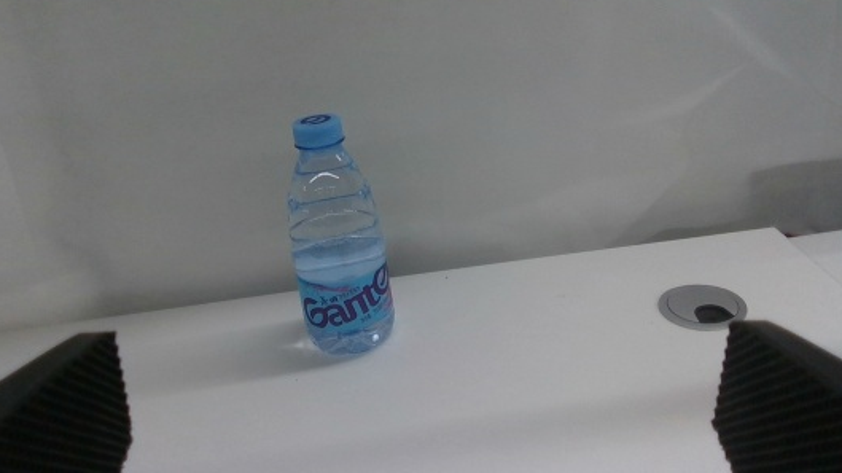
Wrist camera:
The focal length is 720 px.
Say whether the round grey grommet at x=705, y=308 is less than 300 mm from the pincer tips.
No
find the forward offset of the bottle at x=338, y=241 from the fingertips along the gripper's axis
340 mm
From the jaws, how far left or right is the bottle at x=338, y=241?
Left 47 mm
